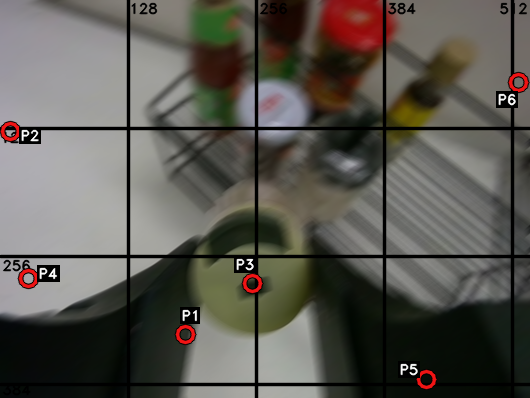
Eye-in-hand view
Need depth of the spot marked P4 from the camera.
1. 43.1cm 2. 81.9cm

1.

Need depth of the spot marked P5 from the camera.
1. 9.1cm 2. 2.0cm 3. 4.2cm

3.

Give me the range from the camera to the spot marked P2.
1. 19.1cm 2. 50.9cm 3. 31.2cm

2.

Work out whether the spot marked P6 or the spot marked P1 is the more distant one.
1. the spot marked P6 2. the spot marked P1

1.

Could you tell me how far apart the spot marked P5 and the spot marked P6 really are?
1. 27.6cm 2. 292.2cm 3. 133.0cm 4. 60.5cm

4.

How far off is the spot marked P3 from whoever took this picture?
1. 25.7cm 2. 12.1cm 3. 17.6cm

2.

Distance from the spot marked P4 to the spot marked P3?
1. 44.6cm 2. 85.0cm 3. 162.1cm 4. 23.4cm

1.

